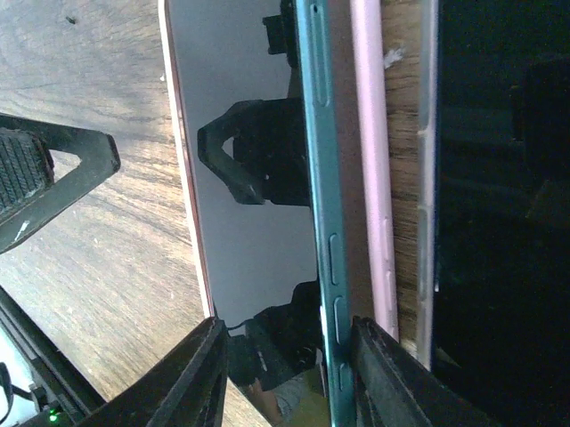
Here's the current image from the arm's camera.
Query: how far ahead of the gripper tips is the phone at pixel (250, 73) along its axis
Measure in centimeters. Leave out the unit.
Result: 4.3
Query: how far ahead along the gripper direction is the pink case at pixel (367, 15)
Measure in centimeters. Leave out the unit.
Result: 2.2
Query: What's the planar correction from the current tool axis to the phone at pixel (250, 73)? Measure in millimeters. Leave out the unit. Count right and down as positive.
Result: (-12, -65)
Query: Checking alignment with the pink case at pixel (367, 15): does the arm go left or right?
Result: right
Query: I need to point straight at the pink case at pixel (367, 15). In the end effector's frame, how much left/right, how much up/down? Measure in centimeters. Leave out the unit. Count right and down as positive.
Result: (1.8, -7.9)
